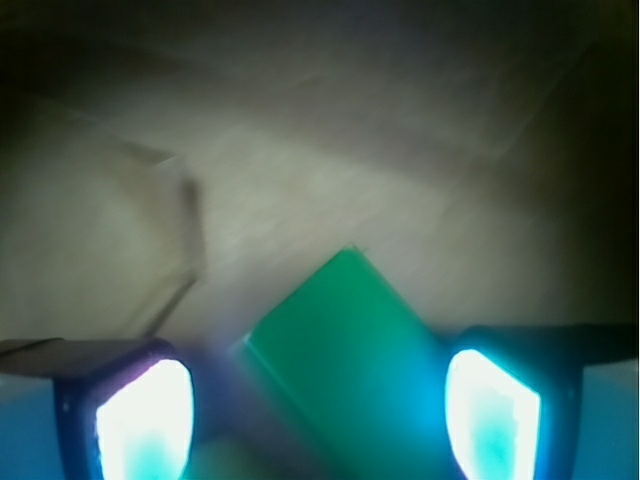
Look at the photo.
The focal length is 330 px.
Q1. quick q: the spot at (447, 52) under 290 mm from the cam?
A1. yes

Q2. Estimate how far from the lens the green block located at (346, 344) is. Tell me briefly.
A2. It's 108 mm away.

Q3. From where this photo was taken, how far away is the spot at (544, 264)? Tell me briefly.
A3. 116 mm from the camera.

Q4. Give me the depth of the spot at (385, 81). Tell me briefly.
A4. That's 123 mm.

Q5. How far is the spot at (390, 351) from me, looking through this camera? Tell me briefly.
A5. Estimated at 108 mm.

